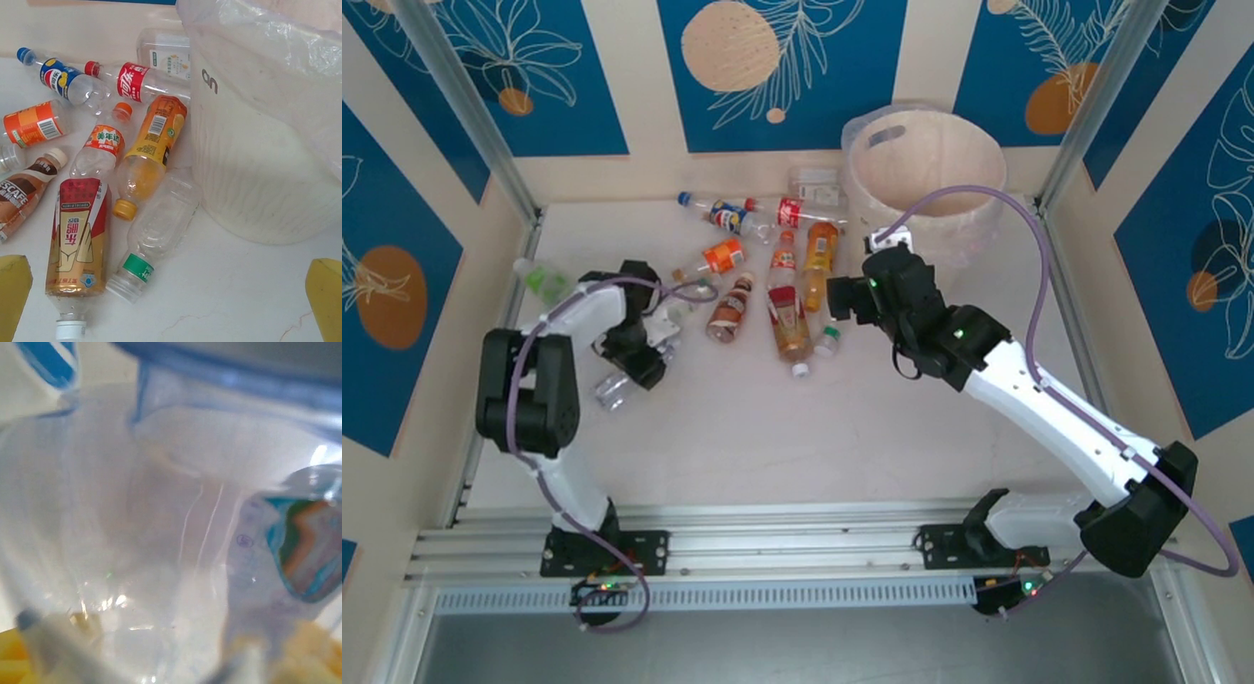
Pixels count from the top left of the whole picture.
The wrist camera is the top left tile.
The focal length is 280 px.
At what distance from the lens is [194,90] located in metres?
0.251

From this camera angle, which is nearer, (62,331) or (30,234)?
(62,331)

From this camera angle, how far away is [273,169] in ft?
0.723

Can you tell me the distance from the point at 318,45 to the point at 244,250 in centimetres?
29.6

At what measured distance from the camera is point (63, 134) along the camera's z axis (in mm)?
451

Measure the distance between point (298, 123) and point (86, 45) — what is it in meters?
0.504

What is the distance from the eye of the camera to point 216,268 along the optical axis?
362 millimetres

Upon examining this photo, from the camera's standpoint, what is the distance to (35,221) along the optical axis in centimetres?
39.4

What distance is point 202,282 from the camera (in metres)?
0.352

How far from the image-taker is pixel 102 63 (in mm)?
576

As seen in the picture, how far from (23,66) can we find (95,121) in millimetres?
236

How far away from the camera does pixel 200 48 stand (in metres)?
0.197

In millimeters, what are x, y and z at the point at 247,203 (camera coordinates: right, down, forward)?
(79, 34, 292)

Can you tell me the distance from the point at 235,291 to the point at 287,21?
0.307 meters

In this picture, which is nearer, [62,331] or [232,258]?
[62,331]

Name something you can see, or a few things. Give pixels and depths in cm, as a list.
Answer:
- bin (272,178): 23.2 cm
- plastic bottles (76,242): 31.4 cm

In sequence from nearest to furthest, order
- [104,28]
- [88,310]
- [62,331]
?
1. [62,331]
2. [88,310]
3. [104,28]

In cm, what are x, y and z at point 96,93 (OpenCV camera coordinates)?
(-12.4, -13.0, 46.3)
